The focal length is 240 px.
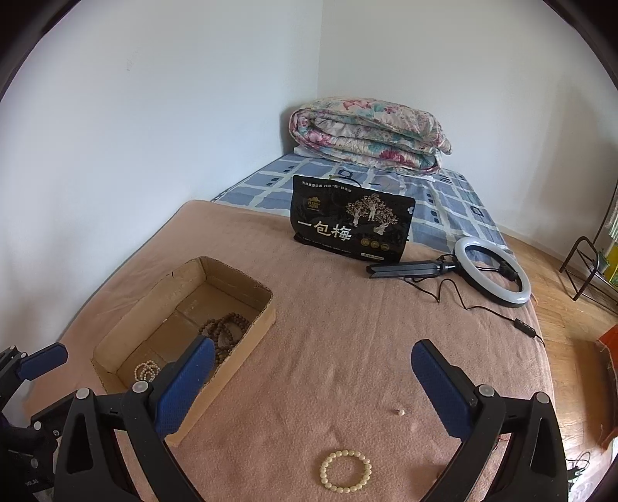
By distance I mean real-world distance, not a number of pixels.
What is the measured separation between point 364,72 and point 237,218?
1.28 metres

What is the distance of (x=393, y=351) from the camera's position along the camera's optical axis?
329 millimetres

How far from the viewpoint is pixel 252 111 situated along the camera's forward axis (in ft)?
2.44

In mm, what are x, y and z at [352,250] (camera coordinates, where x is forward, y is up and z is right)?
(475, 36, 83)

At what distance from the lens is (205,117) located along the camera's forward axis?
0.55 meters

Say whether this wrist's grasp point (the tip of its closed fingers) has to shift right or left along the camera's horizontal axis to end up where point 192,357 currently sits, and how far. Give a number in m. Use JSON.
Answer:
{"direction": "left", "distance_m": 0.051}

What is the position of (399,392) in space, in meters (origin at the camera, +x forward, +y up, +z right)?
(0.279, -0.172, 0.122)

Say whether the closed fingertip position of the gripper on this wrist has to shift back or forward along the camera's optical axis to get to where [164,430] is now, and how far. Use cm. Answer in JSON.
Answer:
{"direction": "back", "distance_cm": 7.3}

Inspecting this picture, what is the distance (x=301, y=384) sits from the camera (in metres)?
0.29

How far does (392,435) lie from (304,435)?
11.1 cm

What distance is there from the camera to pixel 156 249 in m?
0.47

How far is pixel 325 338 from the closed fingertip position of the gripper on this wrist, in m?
0.23

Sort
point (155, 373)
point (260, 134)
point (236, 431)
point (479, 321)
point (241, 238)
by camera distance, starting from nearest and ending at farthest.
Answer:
point (236, 431) < point (155, 373) < point (479, 321) < point (241, 238) < point (260, 134)

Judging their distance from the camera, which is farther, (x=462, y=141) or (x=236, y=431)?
(x=462, y=141)

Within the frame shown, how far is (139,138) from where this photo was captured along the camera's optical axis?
0.37m

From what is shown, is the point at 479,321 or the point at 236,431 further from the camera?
the point at 479,321

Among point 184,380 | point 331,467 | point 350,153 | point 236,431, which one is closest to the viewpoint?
point 184,380

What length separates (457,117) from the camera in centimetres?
103.5

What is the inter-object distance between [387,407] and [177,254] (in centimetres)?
49.3

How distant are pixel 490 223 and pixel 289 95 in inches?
42.52

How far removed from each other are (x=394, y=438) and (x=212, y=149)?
822 mm

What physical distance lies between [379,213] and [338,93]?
1.27m

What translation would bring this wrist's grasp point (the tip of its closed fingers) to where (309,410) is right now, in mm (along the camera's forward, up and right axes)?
(132, -142, -3)

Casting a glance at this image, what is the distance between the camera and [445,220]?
69.5 centimetres

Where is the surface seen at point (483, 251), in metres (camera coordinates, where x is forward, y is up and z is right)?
(0.550, 0.048, 0.494)

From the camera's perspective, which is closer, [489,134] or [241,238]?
[241,238]

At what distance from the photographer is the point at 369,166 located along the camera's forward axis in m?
1.01
